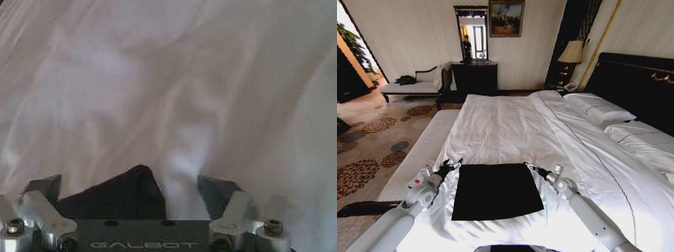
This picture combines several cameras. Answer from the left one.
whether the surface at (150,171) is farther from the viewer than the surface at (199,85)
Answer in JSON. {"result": false}
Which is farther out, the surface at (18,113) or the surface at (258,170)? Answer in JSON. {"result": "surface at (18,113)"}
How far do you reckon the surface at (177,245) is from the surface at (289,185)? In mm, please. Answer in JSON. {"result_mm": 75}
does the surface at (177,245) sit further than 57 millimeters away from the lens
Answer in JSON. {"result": true}
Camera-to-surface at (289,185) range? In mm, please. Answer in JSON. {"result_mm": 185}
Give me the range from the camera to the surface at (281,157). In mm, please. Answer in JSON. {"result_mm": 197}
